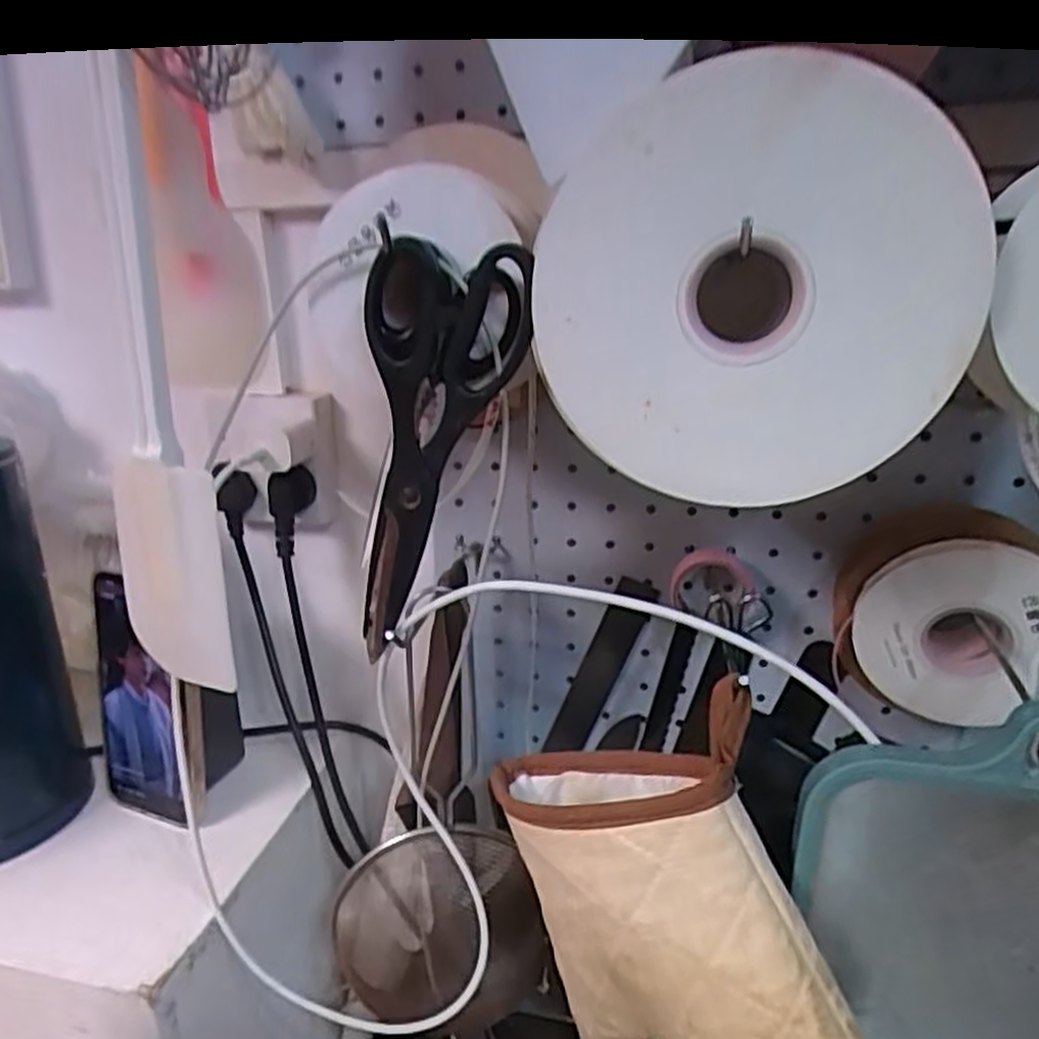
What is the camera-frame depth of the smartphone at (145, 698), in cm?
52.0
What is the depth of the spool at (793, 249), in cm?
28.9
